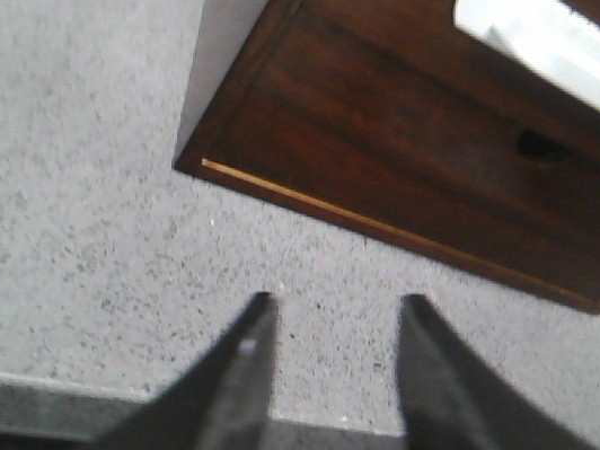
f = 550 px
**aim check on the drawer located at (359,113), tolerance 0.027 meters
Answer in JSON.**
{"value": true}

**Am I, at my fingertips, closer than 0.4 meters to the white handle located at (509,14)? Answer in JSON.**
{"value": true}

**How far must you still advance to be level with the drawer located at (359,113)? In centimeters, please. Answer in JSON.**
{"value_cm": 18.1}

